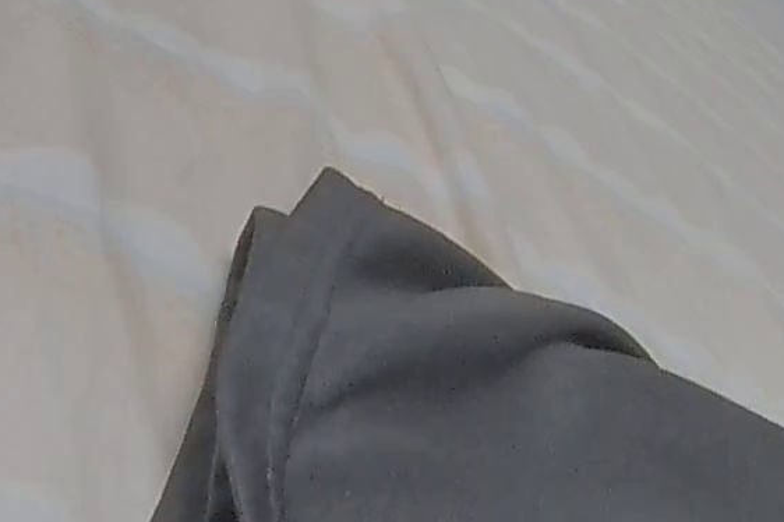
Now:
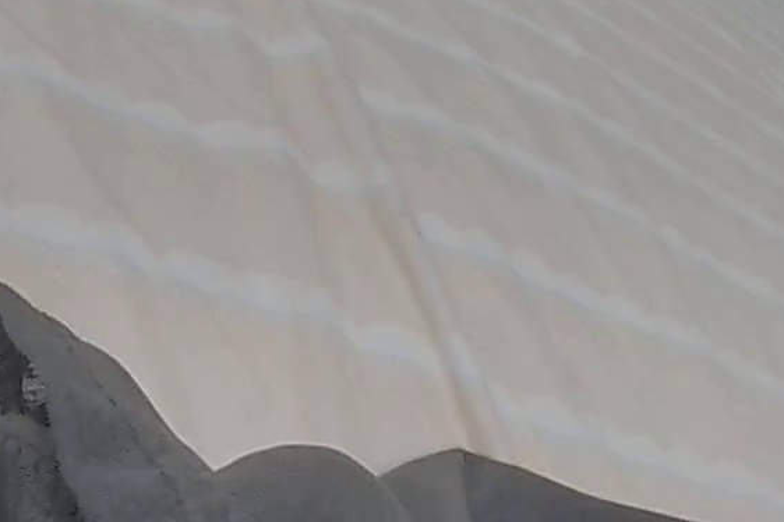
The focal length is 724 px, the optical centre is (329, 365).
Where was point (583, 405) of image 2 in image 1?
[621, 289]
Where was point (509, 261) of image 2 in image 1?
[538, 132]
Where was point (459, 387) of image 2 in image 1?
[469, 220]
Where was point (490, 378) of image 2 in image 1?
[508, 225]
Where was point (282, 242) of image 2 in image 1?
[270, 38]
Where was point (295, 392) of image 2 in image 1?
[255, 163]
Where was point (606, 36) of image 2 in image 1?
[652, 5]
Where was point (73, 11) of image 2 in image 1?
out of view
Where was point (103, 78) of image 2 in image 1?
out of view
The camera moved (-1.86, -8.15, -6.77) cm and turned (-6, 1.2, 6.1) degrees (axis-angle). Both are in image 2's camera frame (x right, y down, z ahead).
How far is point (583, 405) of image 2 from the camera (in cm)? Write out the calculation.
In image 1: (621, 289)
Lens distortion: too large to triangulate
Estimated depth ≈ 31.3 cm
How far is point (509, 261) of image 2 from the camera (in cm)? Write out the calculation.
In image 1: (538, 132)
Lens distortion: too large to triangulate
Estimated depth ≈ 33.6 cm
